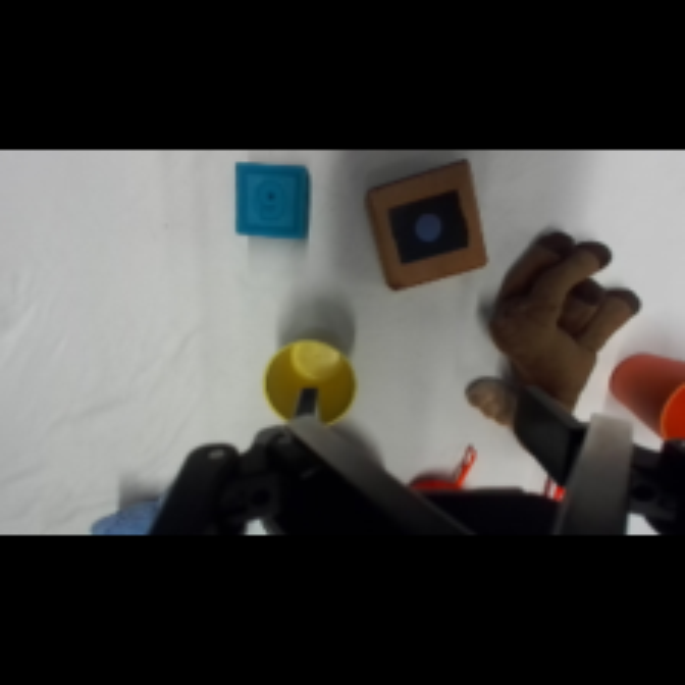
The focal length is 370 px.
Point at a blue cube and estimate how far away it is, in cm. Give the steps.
Location: (273, 200)
Opposite edges: (236, 200), (307, 200)
Apparent size = 307 − 236 = 71 px
Real size ≈ 5.7 cm
Distance = focal length × real size / apparent size = 370 × 5.7 / 71 = 29.7 cm
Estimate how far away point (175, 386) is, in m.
0.394
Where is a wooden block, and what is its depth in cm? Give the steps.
Location: (426, 227)
Opposite edges: (379, 238), (479, 213)
Apparent size = √((479 − 379)² + (238 − 213)²) = 103 px
Real size ≈ 8.7 cm
Distance = focal length × real size / apparent size = 370 × 8.7 / 103 = 31.3 cm
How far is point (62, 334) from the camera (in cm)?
37.9
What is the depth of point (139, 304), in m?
0.371
